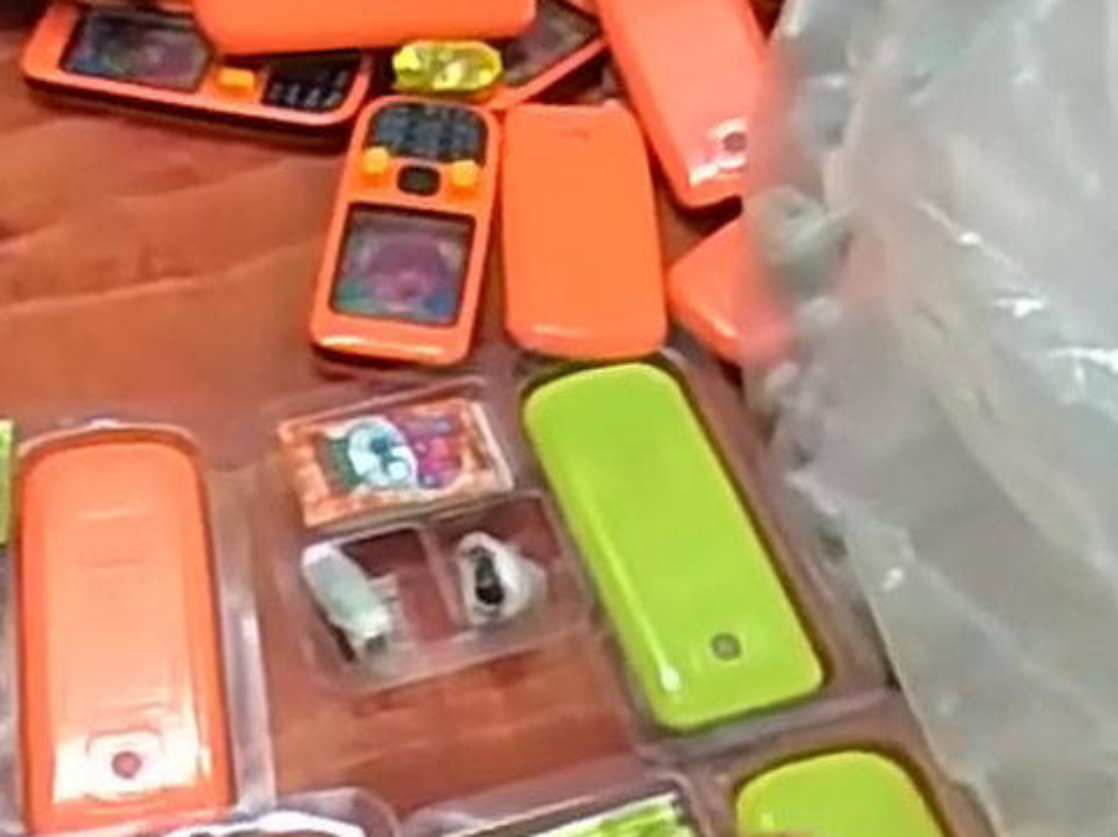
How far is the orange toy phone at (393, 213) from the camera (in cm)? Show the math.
Edges: (436, 99), (383, 363)
Actual size parallel to the image plane ≈ 7.8 cm
Size in pixels = √((436 − 383)² + (363 − 99)²) = 269 px
Focal length ≈ 1850 px
Depth = focal length × actual size / size in pixels = 1850 × 7.8 / 269 = 53.6 cm
